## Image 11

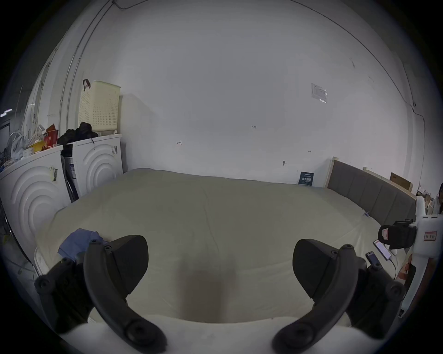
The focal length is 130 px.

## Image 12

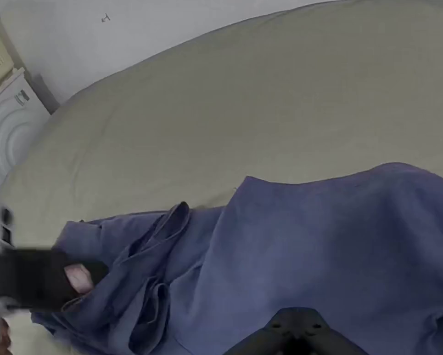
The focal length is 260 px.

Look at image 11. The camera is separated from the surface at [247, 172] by 117.8 cm.
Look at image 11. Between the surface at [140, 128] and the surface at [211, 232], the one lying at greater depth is the surface at [140, 128].
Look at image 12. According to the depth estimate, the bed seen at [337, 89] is 31.5 cm from the camera.
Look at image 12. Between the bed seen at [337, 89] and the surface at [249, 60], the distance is 24.9 cm.
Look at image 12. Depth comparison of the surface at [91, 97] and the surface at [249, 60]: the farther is the surface at [91, 97].
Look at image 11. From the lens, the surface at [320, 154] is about 110.4 cm away.
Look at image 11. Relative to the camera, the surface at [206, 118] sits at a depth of 104.0 cm.
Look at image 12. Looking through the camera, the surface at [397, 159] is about 20.5 cm away.
